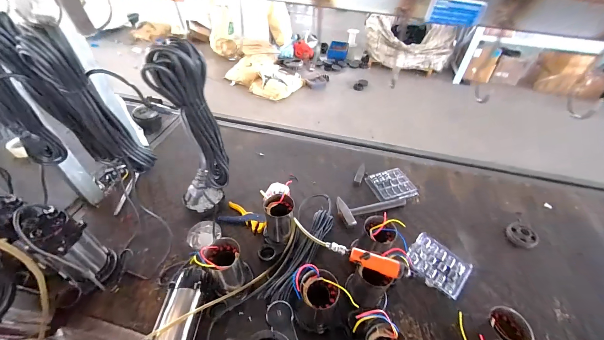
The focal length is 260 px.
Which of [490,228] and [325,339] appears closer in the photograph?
[325,339]

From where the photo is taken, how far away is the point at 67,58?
0.440 metres

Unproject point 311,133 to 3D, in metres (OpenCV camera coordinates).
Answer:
(0.049, -0.192, 1.363)

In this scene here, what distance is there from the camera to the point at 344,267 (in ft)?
2.660

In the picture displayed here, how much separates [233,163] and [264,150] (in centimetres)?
15.4

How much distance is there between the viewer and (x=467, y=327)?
0.737 m

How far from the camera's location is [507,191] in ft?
3.557

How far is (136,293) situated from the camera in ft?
2.500

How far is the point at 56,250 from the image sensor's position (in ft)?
1.993

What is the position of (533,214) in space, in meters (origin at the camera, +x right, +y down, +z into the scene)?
(0.881, 0.169, 0.994)

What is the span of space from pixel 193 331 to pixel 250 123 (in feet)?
3.125

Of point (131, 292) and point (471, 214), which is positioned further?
point (471, 214)

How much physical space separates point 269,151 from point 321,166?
0.847 ft

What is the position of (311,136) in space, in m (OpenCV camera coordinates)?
(0.047, -0.173, 1.366)

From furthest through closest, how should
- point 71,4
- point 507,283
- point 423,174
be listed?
point 423,174
point 507,283
point 71,4

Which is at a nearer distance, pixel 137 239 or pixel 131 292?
pixel 131 292

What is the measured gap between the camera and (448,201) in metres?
1.037

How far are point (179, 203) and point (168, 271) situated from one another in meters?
0.265

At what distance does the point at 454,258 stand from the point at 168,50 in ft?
3.109

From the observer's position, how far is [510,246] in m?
0.900

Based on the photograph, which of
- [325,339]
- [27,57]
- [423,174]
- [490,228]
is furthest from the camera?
[423,174]

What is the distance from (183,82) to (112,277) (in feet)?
2.215

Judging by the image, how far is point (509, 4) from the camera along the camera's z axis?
0.294 m
